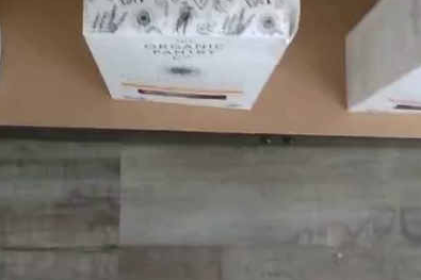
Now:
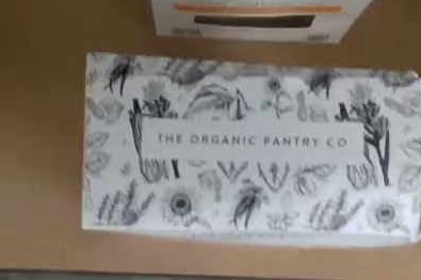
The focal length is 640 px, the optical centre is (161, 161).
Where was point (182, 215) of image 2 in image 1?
[144, 25]
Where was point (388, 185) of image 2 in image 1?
[269, 4]
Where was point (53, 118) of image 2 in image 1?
[62, 15]
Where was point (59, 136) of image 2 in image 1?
[66, 28]
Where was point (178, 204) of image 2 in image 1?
[142, 18]
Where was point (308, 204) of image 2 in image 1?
[222, 17]
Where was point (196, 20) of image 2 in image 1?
out of view
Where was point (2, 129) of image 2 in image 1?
[24, 23]
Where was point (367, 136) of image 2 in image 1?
out of view
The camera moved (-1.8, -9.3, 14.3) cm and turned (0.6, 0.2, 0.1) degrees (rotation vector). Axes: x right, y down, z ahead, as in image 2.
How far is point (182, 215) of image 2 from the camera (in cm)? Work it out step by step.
In image 1: (144, 25)
Lens distortion: small
Corrected for the turn = (144, 25) rotated by (-0.6, -0.2, -0.1) degrees = (142, 32)
Parallax in y = 32 − 215 = -183 px
Pixels from centre = 32 − 161 = -129 px
Depth = (focal length × move down − pixels from centre × move ahead) / parallax = (640 × (-9.3) − (-129) × 14.3) / (-183) = (-5952 − (-1844.7)) / (-183) = -4107.3 / (-183) = 22.4 cm
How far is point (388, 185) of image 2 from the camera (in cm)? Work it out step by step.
In image 1: (269, 4)
Lens distortion: small
Corrected for the turn = (269, 4) rotated by (-0.6, -0.2, -0.1) degrees = (266, 11)
Parallax in y = 11 − 185 = -174 px
Pixels from centre = 11 − 161 = -150 px
Depth = (focal length × move down − pixels from centre × move ahead) / parallax = (640 × (-9.3) − (-150) × 14.3) / (-174) = (-5952 − (-2145)) / (-174) = -3807 / (-174) = 21.9 cm
